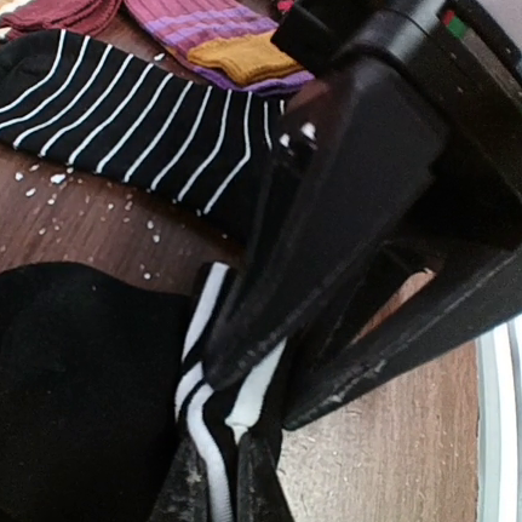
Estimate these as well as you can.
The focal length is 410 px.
To extend this photo's scene beyond the gripper, continuing away from the thinly striped sock at <63, 96>, should I add canvas on the left or right edge?
Right
Tap the thinly striped sock at <63, 96> on its side nearest the tan sock at <248, 58>. Does it scoot right or left as the camera sees it?
Left
